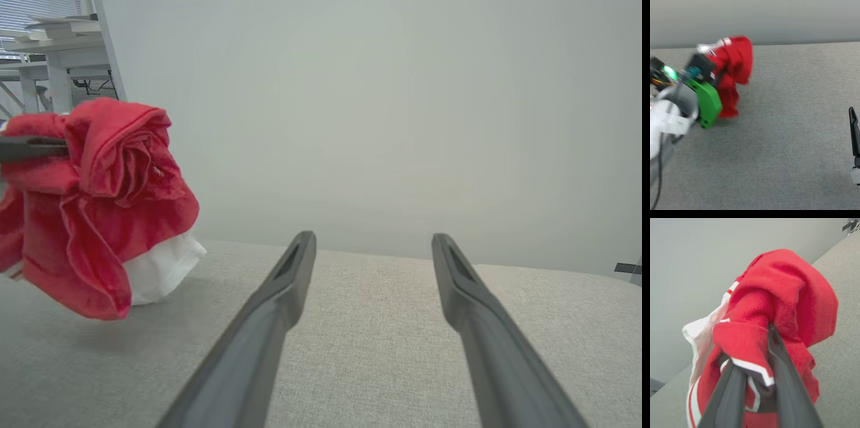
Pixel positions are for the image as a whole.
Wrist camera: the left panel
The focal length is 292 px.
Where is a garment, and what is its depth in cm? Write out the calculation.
Location: (102, 203)
Opposite edges: (72, 110), (103, 320)
Size in the image = √((103 − 72)² + (320 − 110)²) = 212 px
True size ≈ 17.2 cm
Distance = focal length × true size ÷ size in the image = 292 × 17.2 ÷ 212 = 23.7 cm
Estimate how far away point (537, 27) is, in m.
0.463
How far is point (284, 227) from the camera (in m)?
0.747
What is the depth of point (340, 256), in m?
0.468
